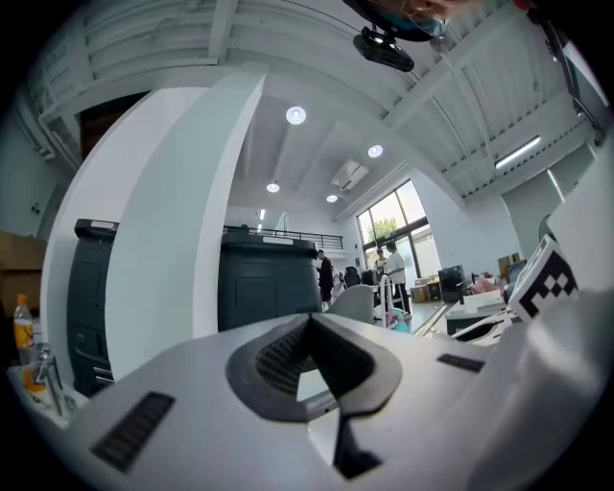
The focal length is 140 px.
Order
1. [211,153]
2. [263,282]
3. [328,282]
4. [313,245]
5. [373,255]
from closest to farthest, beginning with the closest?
[211,153] < [263,282] < [313,245] < [328,282] < [373,255]

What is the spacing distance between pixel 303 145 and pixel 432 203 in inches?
181.14

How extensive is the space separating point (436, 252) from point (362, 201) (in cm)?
361.8

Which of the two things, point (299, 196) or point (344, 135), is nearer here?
point (344, 135)

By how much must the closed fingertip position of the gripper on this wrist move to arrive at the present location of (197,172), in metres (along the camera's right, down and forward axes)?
(-0.268, -0.225, 0.162)

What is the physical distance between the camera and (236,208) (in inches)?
223.87

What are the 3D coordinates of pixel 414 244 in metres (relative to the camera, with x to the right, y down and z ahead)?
(3.874, -0.017, 4.530)

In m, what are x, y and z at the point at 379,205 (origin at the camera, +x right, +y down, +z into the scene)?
(3.080, -1.669, 5.724)

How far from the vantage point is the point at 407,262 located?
4.67m

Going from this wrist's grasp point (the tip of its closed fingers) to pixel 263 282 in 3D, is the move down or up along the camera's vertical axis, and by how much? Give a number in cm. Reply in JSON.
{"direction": "down", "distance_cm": 9.7}

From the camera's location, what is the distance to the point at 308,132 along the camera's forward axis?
153.59 inches

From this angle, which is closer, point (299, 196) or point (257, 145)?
point (257, 145)

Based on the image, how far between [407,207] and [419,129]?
3.92 meters

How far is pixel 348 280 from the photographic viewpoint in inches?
100.55

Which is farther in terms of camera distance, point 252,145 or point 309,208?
point 309,208

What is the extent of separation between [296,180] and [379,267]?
4.76 m

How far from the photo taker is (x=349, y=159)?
4.68 metres

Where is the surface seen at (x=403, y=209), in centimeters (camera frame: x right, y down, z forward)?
(356.7, -130.6, 474.1)

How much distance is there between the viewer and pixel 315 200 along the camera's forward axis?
685.0cm

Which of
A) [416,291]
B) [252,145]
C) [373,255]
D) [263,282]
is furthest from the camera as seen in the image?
[373,255]

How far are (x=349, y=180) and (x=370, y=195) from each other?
124.2cm

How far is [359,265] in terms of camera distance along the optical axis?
20.992 feet

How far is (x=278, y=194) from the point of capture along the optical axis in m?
6.12

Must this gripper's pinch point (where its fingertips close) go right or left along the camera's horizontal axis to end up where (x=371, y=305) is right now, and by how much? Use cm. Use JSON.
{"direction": "right", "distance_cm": 40.2}

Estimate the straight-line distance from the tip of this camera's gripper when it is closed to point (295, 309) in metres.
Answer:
0.52

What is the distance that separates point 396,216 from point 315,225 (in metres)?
3.52

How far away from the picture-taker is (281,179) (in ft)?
18.87
